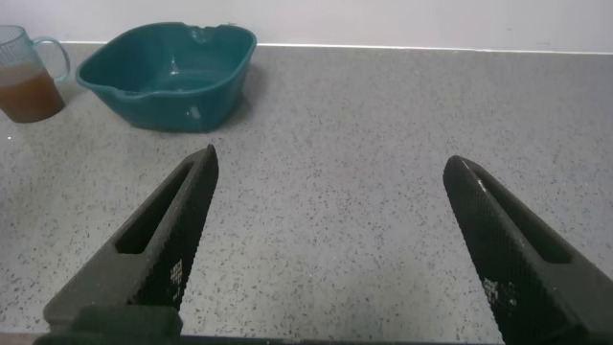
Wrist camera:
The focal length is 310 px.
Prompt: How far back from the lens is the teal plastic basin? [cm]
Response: 51.9 cm.

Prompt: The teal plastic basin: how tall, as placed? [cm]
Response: It's 7.8 cm tall.

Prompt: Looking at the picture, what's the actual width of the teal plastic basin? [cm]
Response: Approximately 20.4 cm.

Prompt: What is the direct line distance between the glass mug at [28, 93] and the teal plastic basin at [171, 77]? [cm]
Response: Straight line: 19.1 cm.

